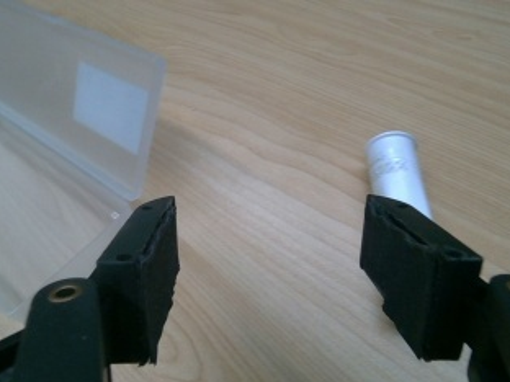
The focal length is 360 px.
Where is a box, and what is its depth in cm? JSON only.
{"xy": [22, 146], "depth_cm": 24.4}
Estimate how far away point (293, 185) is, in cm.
20.0
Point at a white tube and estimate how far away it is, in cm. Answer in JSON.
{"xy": [393, 160], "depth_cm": 17.3}
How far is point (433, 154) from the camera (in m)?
0.204
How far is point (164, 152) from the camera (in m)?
0.227
